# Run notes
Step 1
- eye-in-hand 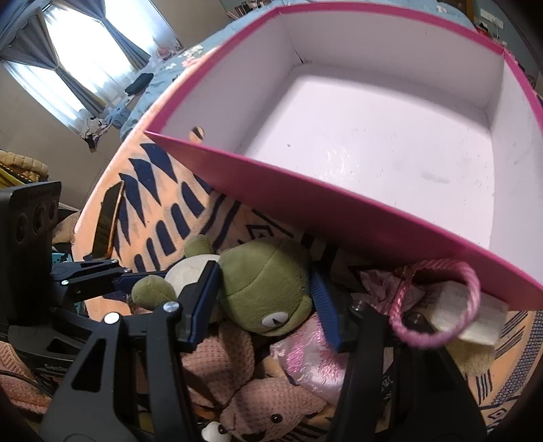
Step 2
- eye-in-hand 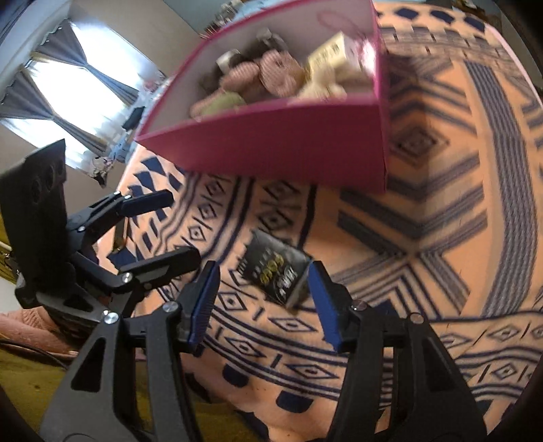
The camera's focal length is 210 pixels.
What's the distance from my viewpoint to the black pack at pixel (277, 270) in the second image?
About 6.6 inches.
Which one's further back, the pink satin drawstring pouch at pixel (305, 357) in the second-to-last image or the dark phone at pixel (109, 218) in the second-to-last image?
The dark phone.
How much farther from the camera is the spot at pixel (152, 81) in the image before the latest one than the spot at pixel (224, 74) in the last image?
20.7 inches.
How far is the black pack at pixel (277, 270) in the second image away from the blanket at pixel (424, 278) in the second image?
About 4.8 inches.
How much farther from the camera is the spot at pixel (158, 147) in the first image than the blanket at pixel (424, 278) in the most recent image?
8.1 inches.
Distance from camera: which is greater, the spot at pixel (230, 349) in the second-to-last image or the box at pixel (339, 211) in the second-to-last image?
The spot at pixel (230, 349) in the second-to-last image.
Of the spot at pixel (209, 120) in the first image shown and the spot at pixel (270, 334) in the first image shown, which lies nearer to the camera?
The spot at pixel (270, 334) in the first image shown.
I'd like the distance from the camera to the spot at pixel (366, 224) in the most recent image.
About 6.2 inches.
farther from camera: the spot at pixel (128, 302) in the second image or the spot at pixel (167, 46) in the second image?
The spot at pixel (167, 46) in the second image.
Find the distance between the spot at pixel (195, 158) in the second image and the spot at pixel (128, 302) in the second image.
About 7.3 inches.
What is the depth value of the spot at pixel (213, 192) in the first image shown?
About 9.1 inches.
